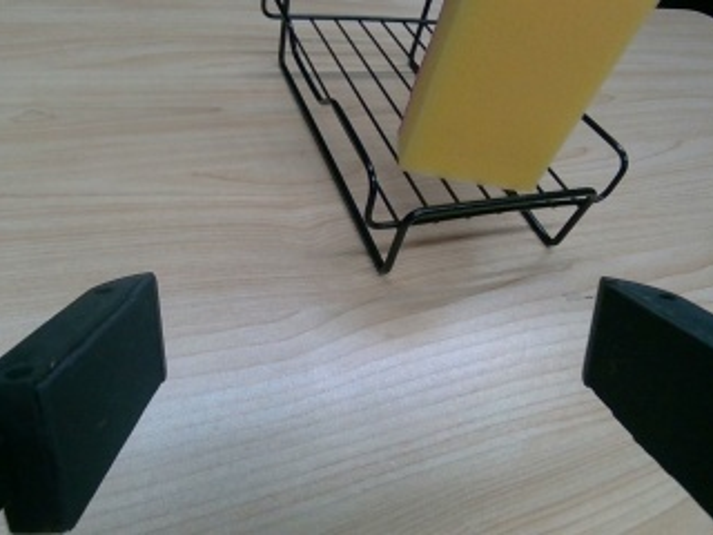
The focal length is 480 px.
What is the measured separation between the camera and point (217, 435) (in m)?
0.173

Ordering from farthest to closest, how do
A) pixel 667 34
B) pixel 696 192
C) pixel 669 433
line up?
pixel 667 34 → pixel 696 192 → pixel 669 433

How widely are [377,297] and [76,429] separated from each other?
173 mm

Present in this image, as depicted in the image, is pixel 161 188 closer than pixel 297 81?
Yes

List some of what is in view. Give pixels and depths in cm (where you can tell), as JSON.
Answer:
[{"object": "tabletop", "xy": [132, 168], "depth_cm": 24.5}, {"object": "wire basket", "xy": [388, 210]}]

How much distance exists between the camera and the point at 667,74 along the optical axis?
472 mm

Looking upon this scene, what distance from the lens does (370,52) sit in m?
0.378

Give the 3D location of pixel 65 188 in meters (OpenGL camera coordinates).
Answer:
(-0.143, 0.039, -0.226)

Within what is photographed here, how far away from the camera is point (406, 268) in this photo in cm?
24.5

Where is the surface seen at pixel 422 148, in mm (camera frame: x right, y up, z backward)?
(30, 55, -224)

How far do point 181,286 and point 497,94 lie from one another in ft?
0.517

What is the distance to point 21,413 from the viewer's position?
2.22 inches

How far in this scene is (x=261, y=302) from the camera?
21.3 centimetres

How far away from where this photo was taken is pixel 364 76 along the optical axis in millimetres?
353

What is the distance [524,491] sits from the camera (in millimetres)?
189

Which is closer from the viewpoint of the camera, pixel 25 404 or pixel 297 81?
pixel 25 404

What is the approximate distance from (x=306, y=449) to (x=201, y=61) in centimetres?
26.6

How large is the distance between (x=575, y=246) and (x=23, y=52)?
0.354 m
